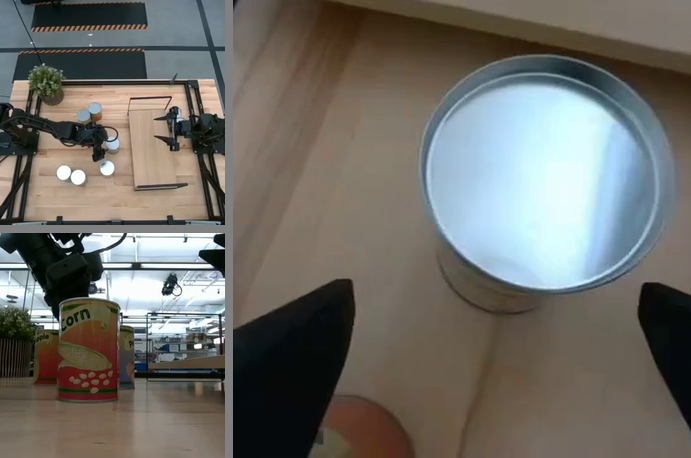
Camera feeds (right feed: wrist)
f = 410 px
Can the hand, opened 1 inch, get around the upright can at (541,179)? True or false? False.
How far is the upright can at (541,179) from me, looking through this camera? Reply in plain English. The upright can at (541,179) lies at roughly 4.4 inches from the camera.
